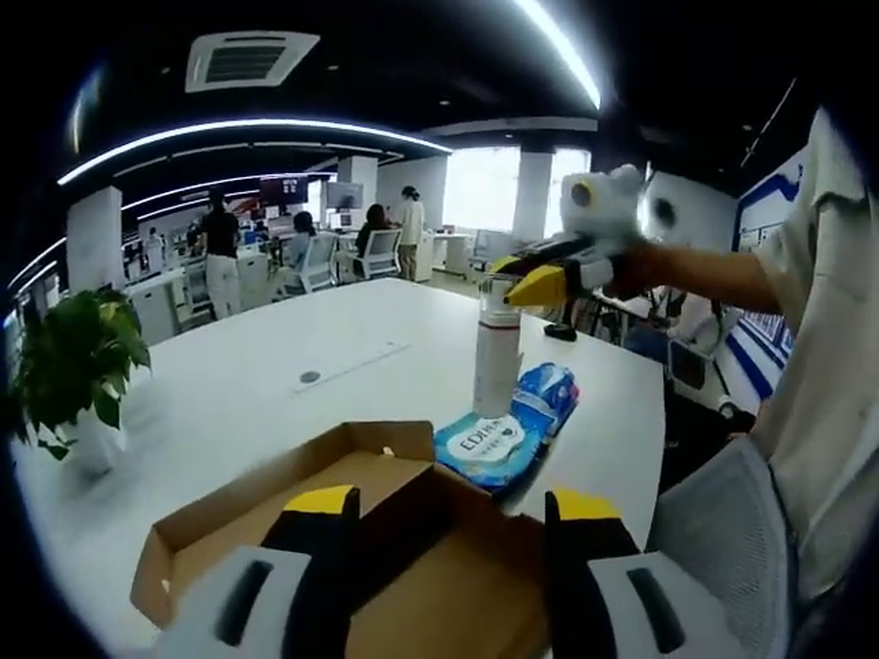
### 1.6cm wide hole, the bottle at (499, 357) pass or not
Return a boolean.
False

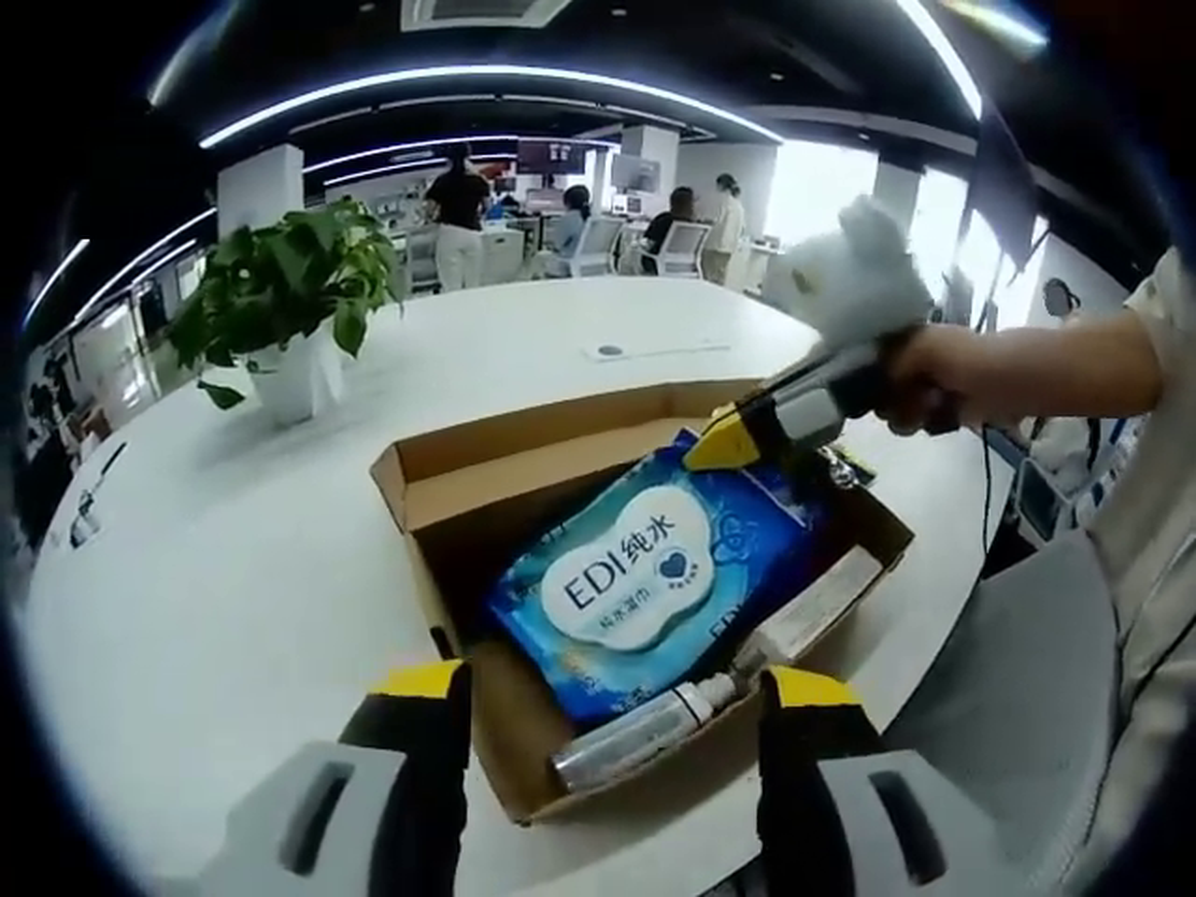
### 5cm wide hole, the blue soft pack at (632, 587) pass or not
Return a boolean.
False

